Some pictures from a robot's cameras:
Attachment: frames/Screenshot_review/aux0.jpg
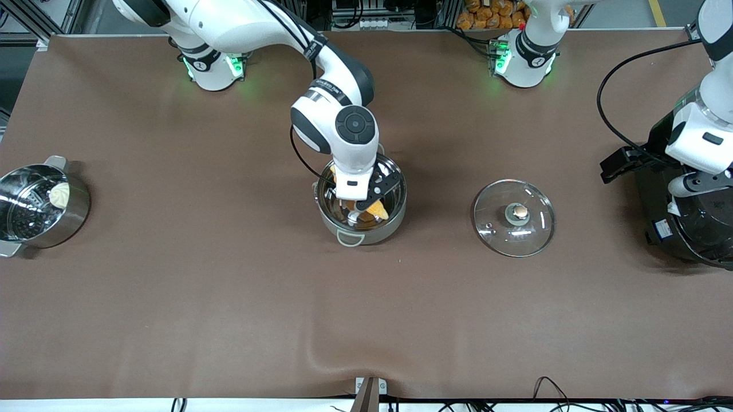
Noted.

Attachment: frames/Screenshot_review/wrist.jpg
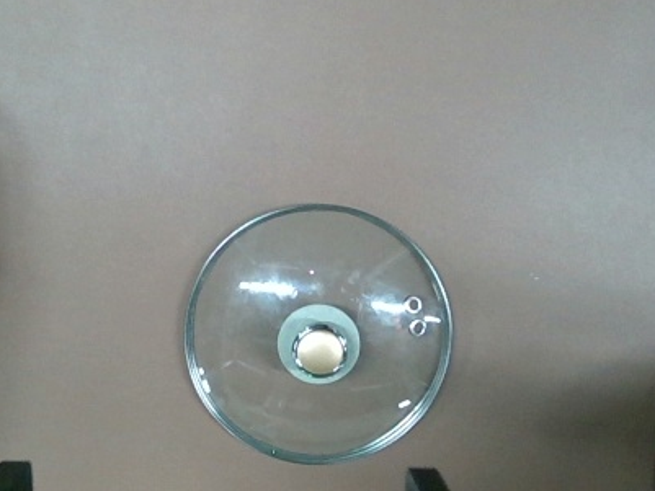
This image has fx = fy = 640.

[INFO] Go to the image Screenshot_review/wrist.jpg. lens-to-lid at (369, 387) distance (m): 0.578
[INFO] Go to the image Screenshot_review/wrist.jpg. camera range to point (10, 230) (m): 0.548
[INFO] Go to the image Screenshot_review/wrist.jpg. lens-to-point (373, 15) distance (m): 0.554
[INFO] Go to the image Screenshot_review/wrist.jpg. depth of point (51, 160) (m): 0.546
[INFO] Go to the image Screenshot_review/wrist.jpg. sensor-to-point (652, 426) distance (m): 0.598
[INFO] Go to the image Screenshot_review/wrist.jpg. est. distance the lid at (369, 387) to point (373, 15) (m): 0.327
